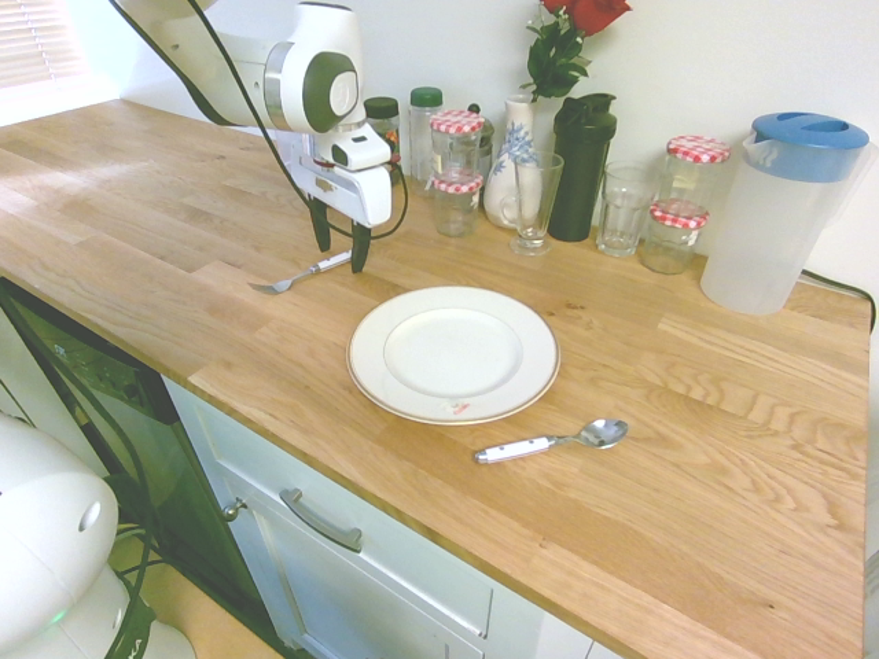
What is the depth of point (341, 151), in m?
0.681
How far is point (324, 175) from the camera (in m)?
0.762
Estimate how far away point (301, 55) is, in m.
0.571
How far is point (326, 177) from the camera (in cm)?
75.8
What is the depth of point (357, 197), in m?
0.719
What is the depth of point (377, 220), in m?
0.723
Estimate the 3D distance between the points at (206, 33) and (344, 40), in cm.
14.9
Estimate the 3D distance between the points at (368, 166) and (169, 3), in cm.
30.5
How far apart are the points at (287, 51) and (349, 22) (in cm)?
10.1
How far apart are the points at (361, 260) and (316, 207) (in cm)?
10.9
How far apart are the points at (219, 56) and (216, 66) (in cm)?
1.0
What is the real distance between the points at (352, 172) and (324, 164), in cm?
6.0
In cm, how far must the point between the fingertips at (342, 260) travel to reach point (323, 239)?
4.6
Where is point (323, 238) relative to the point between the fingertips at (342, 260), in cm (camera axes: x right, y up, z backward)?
-3.1, 3.5, -0.4
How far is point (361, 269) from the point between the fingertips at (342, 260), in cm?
4.8
